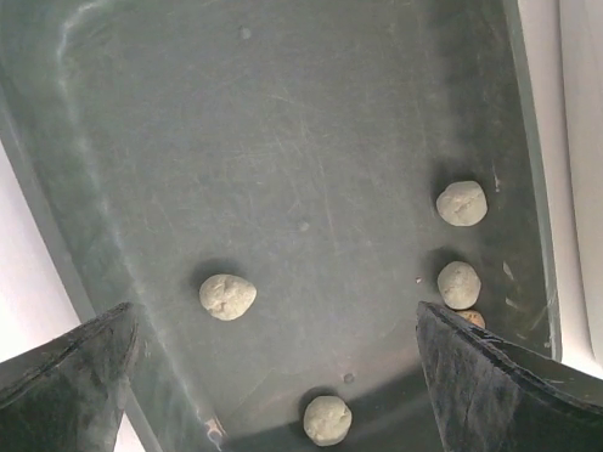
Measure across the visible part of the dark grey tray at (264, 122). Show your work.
Physical span ≈ 25.9 cm
Edges: (57, 266), (532, 189)
Span in the image = √((532 - 57)² + (266 - 189)²) = 481 px
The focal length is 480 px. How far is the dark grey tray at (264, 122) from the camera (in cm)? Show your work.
Depth = focal length × physical span / span in the image = 480 × 25.9 / 481 = 25.8 cm
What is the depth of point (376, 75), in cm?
29.1
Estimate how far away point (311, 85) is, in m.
0.284
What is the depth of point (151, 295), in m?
0.291
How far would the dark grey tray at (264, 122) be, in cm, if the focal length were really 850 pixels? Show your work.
Depth = focal length × physical span / span in the image = 850 × 25.9 / 481 = 45.8 cm
